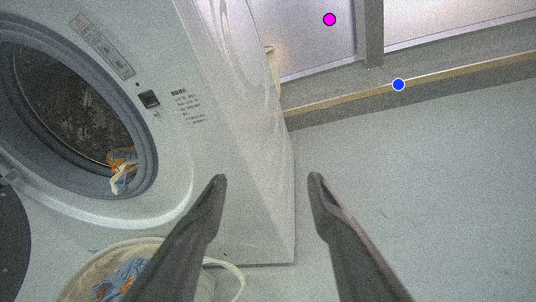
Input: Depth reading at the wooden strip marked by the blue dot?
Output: Approximately 86 centimetres
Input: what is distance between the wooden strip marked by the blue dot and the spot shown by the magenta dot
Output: Approximately 51 centimetres
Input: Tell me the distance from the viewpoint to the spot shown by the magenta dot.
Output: Approximately 106 centimetres
